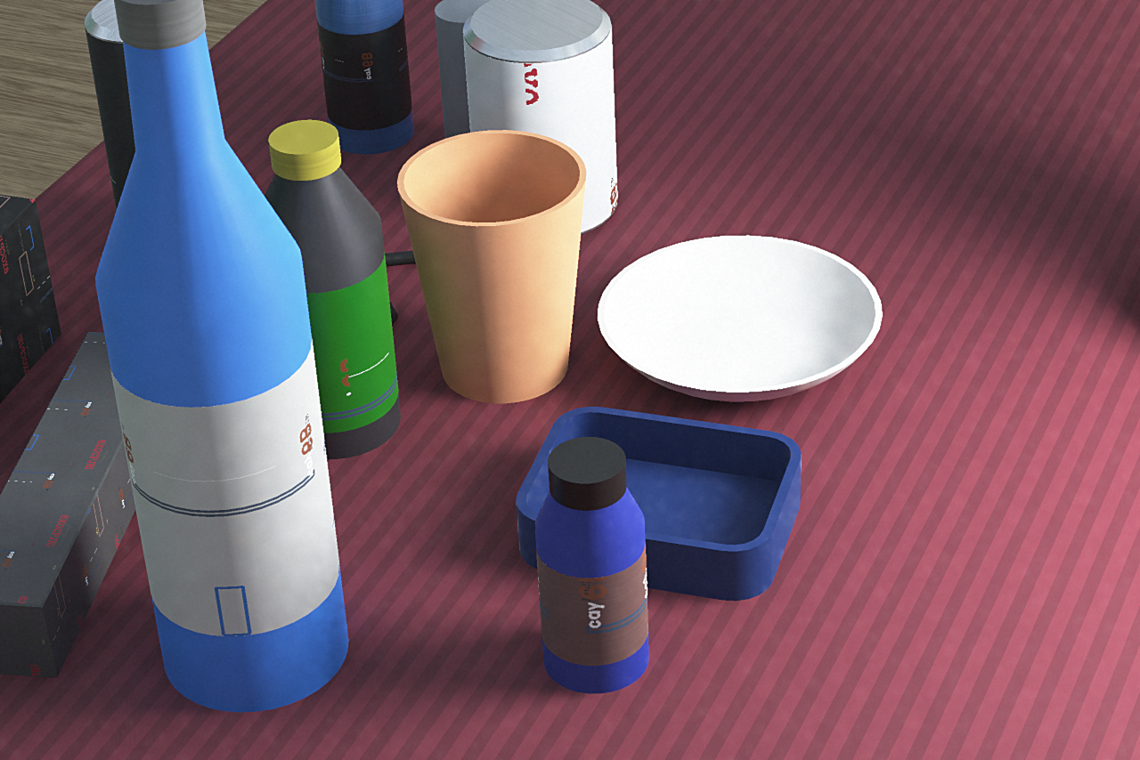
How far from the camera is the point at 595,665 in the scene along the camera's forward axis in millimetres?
989

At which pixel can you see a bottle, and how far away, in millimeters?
[591, 570], 961 millimeters

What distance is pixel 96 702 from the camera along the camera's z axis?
1.006m

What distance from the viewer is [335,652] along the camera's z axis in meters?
1.009

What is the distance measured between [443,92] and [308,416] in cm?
41.5

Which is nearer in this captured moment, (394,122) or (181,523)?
(181,523)

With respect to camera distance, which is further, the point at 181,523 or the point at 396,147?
the point at 396,147

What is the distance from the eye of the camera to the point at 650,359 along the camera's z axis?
1176mm

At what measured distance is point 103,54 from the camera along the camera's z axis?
3.963ft

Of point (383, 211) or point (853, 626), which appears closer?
point (853, 626)

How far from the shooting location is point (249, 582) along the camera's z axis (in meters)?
0.960

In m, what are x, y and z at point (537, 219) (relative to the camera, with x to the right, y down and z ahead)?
(-0.014, -0.071, 1.099)

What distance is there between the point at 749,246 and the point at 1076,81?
0.278 m

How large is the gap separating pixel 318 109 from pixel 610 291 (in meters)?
0.290

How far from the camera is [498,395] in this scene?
1.161 metres

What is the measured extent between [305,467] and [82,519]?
0.139 metres

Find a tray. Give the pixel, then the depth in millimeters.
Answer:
[689,497], 1095 millimeters

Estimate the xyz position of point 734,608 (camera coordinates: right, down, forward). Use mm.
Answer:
(68, 95, 1037)

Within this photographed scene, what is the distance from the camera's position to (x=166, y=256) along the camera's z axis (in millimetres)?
887
